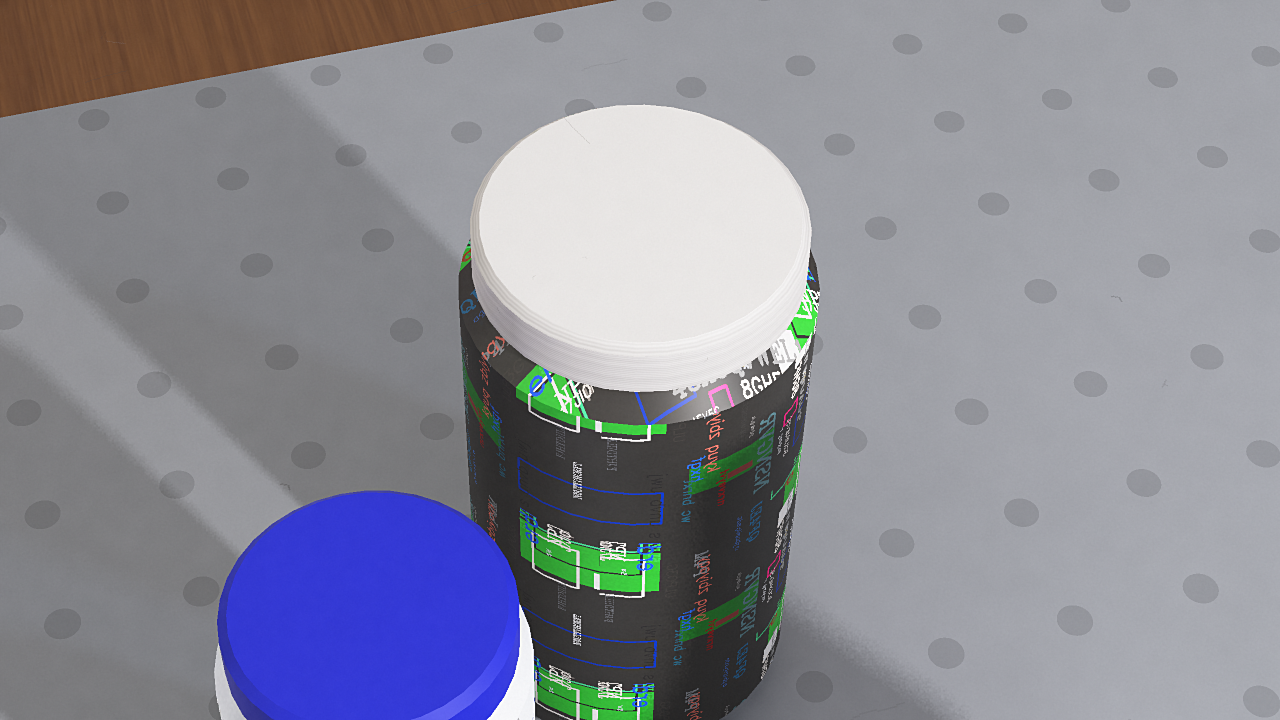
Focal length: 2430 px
the depth at the jar seen at (640, 403) (mm)?
Answer: 491 mm
the depth at the surface at (986, 222) (mm)?
Answer: 709 mm
the depth at the surface at (5, 630) (mm)?
Answer: 613 mm
